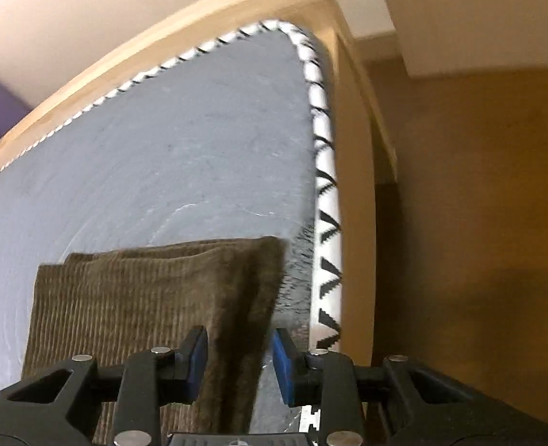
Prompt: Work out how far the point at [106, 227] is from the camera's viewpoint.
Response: About 32.9 cm.

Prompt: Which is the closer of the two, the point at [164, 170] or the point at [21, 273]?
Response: The point at [164, 170].

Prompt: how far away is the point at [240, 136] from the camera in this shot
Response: About 28.9 cm.

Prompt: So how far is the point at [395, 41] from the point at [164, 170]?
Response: About 62.2 cm.

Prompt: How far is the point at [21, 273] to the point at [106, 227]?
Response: About 19.0 cm.

